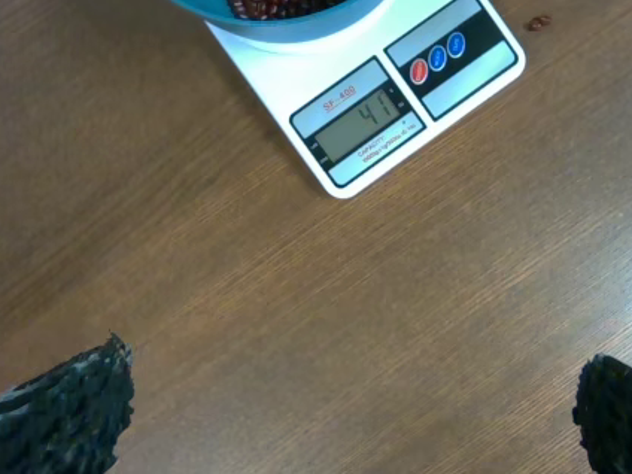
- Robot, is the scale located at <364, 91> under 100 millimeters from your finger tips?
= nope
